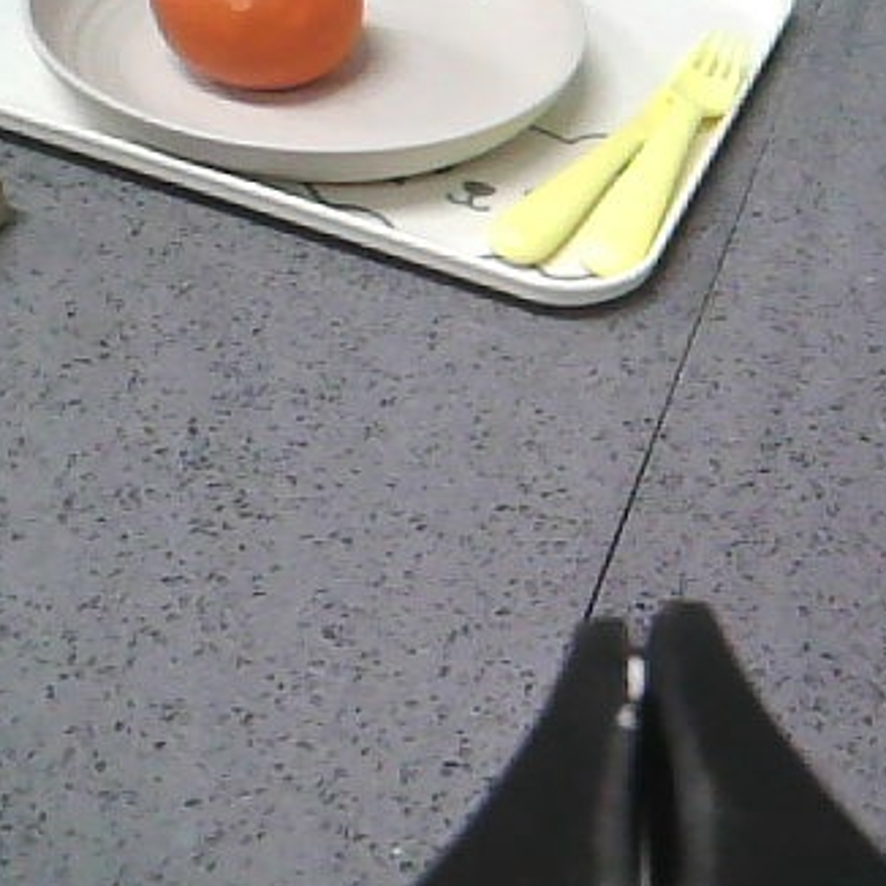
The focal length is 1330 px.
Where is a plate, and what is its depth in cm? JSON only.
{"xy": [471, 44], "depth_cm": 53.9}
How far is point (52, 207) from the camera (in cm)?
42.5
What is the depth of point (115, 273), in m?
0.405
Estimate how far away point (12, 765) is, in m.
0.281
